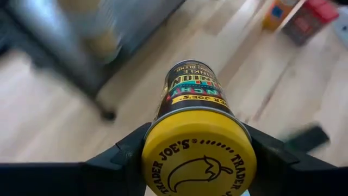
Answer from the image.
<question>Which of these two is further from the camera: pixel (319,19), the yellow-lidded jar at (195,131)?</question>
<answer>pixel (319,19)</answer>
